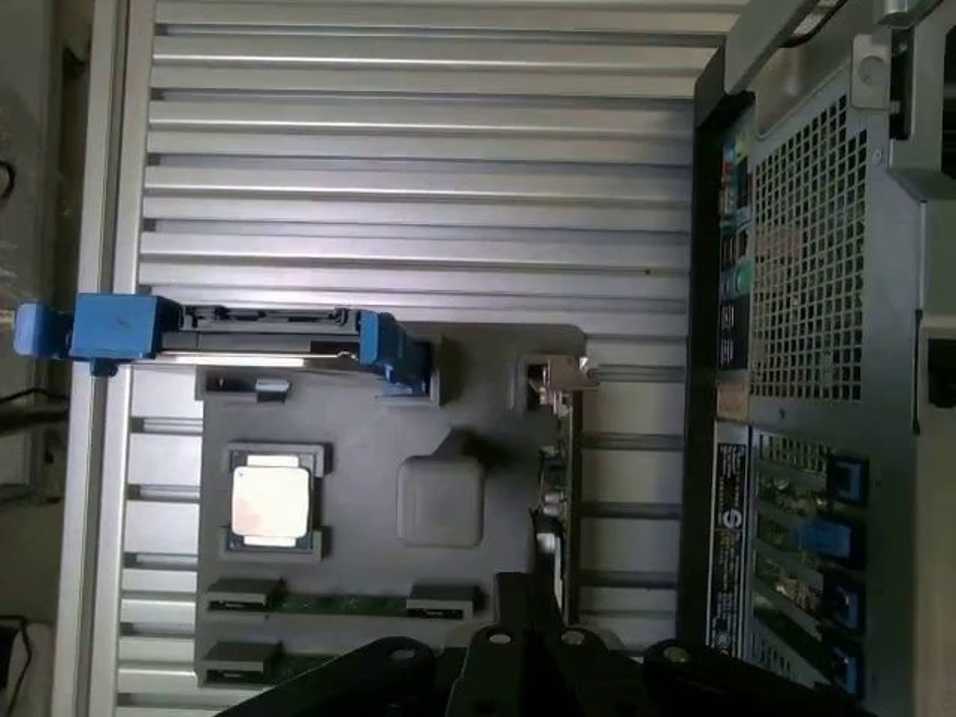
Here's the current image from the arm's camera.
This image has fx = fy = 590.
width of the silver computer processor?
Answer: 0.043 m
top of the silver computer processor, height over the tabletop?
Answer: 0.024 m
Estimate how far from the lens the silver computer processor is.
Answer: 0.322 m
